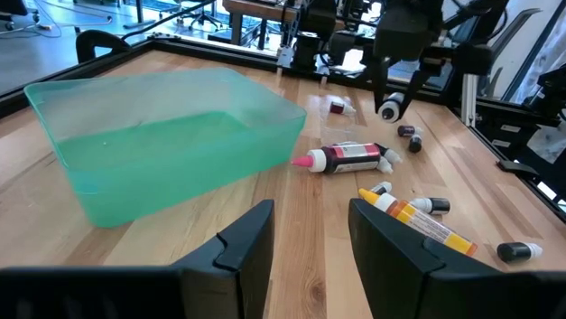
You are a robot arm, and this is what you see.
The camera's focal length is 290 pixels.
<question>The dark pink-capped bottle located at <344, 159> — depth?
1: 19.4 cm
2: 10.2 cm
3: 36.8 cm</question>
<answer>3</answer>
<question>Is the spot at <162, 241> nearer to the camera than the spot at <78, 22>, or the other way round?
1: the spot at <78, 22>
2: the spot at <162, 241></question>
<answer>2</answer>
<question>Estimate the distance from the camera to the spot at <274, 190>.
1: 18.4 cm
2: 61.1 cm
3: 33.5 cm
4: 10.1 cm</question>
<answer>3</answer>
